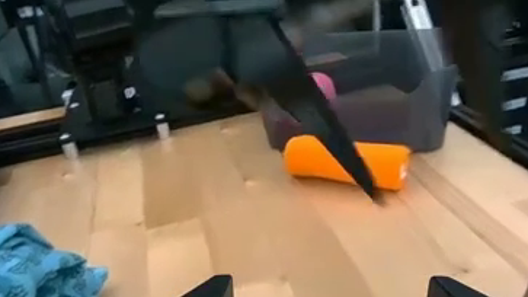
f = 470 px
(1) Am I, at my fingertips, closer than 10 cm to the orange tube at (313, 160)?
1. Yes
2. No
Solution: 2
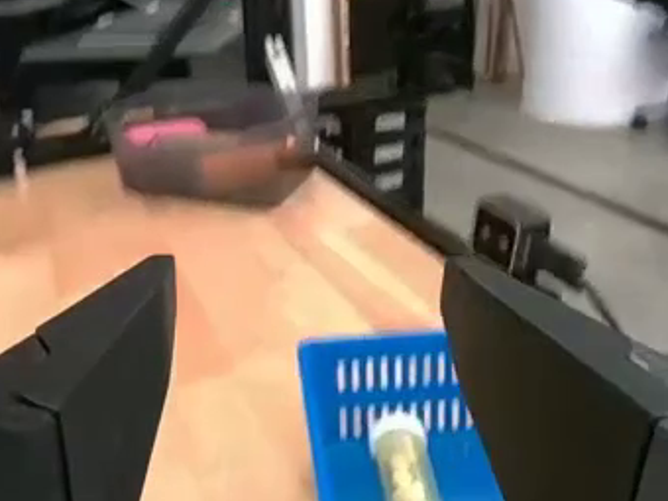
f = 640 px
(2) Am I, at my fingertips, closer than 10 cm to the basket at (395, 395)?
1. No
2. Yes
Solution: 1
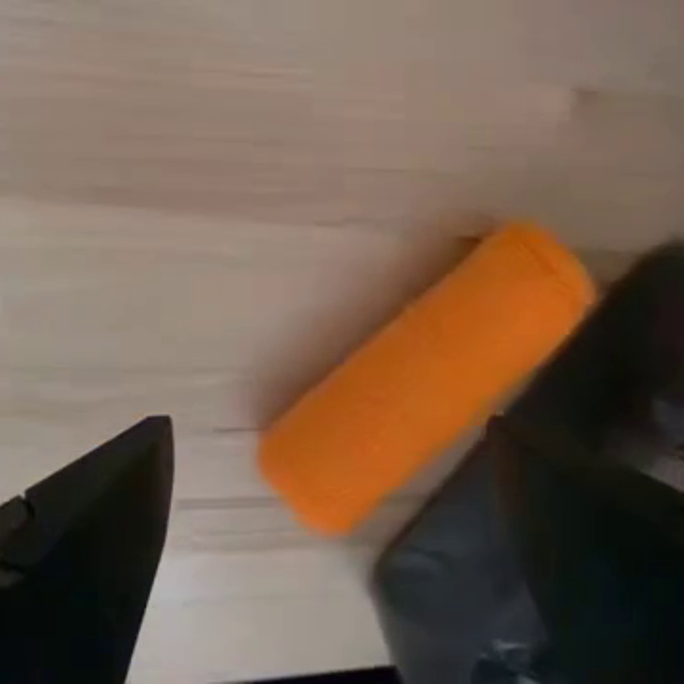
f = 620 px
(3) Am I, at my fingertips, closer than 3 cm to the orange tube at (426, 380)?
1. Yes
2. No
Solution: 2
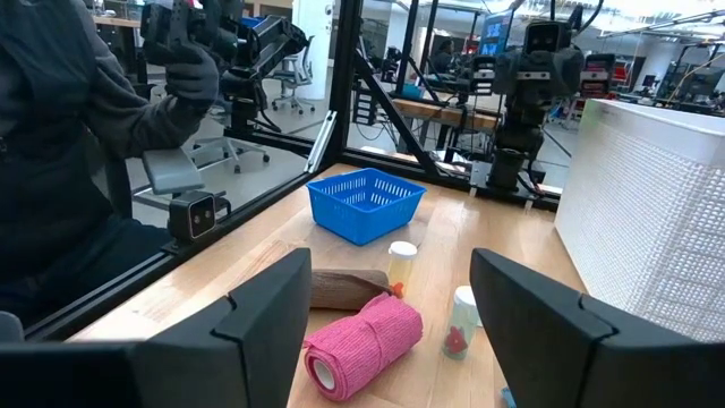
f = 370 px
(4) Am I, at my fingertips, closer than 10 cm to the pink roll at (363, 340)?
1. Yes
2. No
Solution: 2
